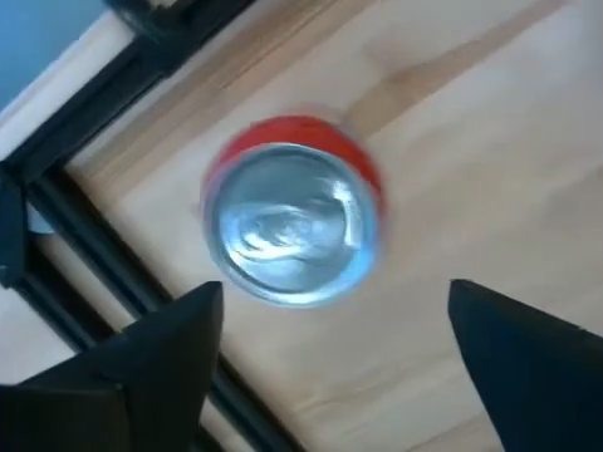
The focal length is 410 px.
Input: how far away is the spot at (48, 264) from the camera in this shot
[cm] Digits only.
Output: 27.2
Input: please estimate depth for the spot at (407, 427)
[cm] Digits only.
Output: 29.5
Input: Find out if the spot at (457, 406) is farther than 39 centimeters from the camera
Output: no
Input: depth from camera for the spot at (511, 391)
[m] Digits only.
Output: 0.080
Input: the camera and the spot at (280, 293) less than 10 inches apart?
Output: yes
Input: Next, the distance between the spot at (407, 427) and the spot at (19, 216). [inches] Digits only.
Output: 11.7
